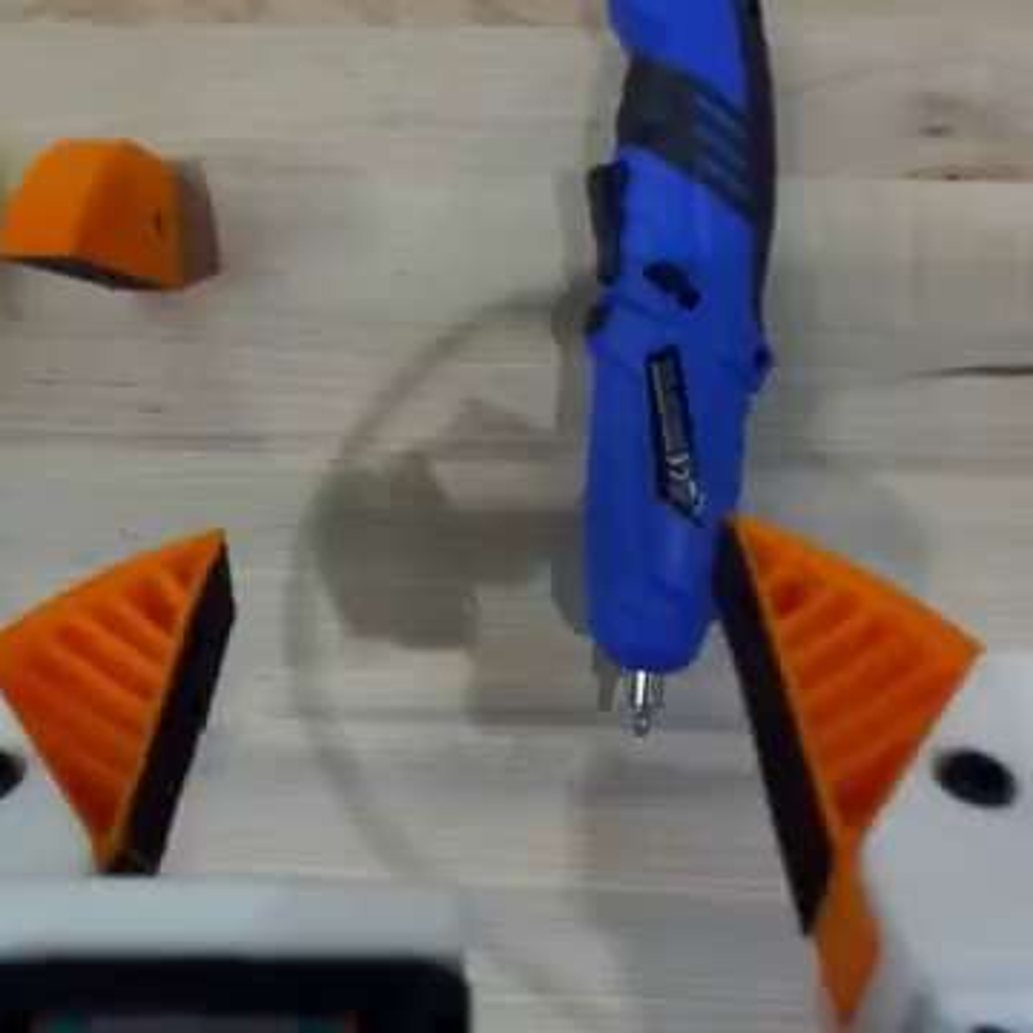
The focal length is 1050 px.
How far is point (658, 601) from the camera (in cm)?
30.5
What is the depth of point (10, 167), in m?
0.347
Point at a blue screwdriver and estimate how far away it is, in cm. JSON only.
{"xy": [681, 196], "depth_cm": 29.9}
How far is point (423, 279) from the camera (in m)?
0.343
